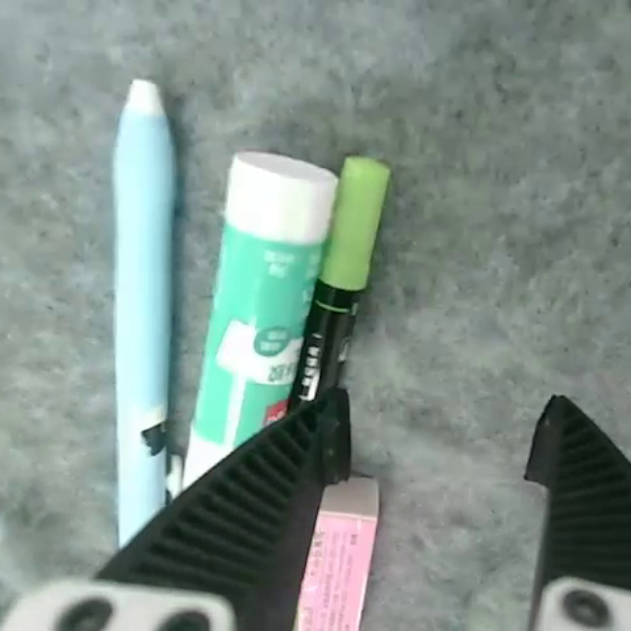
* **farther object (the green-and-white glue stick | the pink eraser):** The pink eraser.
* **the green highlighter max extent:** 2.1 in.
